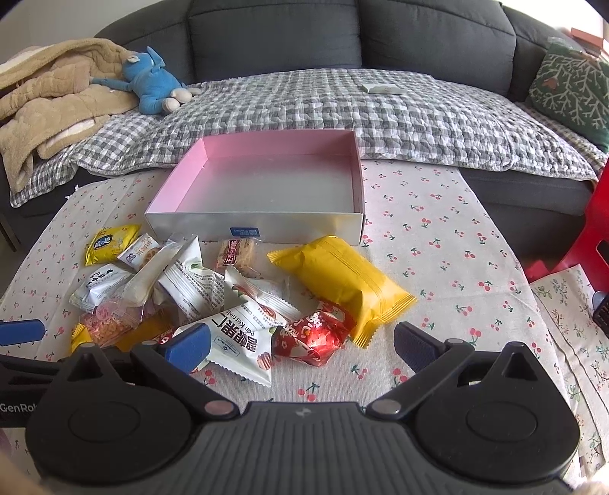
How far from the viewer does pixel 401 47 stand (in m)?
0.671

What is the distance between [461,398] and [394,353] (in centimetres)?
17.3

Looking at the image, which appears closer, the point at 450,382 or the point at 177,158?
the point at 450,382

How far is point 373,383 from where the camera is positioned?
7.91 inches

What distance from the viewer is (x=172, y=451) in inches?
1.56

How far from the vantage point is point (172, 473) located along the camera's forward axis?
3.4 cm

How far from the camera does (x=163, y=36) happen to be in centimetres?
69.1

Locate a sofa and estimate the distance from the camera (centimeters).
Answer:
(342,95), 47.2 centimeters

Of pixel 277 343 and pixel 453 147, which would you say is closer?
pixel 277 343

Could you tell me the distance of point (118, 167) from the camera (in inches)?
18.97

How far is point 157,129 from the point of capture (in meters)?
0.504

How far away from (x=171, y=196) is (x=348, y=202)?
0.238 meters

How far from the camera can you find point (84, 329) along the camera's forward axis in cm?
21.3

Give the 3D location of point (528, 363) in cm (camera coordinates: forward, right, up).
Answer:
(6.2, 7.0, -3.2)

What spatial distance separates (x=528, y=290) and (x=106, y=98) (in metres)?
1.088

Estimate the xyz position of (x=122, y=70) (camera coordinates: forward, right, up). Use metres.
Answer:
(0.631, -0.589, 0.618)

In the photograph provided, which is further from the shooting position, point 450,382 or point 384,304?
point 384,304

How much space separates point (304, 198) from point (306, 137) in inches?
4.79
